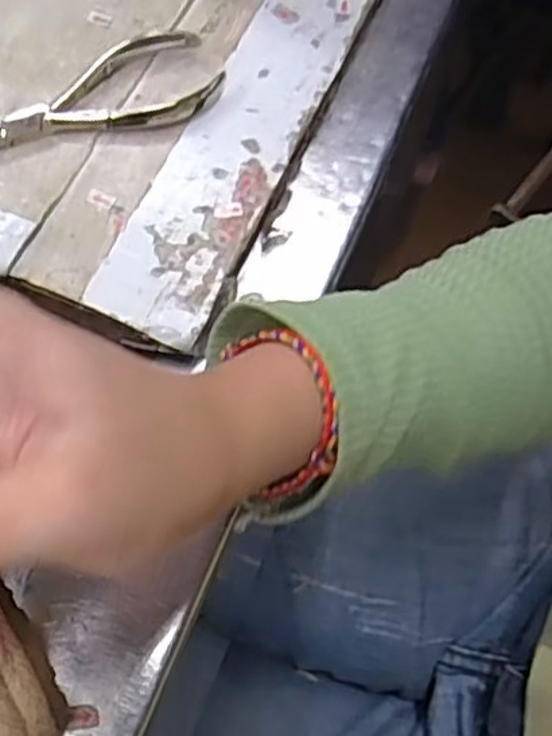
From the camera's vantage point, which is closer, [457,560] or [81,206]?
[81,206]

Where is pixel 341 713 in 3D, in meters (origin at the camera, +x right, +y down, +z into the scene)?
(0.029, 0.168, 0.385)

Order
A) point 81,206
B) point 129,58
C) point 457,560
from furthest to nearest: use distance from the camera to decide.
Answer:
1. point 457,560
2. point 129,58
3. point 81,206

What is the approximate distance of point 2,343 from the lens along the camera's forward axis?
16.2 centimetres

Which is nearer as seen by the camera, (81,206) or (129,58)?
(81,206)

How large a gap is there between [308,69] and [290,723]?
0.299 m

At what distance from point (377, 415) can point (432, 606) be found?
187 mm

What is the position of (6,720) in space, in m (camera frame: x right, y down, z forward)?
(-0.071, 0.093, 0.192)

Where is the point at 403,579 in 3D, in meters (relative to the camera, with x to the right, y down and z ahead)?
(0.056, 0.100, 0.381)

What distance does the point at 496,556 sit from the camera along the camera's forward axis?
395 millimetres

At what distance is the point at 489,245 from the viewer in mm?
292

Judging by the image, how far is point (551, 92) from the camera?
4.889 ft

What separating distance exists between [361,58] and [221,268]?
14.8 cm

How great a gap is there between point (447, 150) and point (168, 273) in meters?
1.287

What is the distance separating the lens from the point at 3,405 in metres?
0.163

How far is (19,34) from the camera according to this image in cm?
33.9

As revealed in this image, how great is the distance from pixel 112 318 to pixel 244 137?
0.101m

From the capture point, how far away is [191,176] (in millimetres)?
319

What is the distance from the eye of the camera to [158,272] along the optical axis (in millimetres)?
294

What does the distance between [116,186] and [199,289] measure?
58 mm

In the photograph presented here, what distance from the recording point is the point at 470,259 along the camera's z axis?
0.934 feet

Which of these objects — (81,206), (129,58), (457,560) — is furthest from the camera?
(457,560)
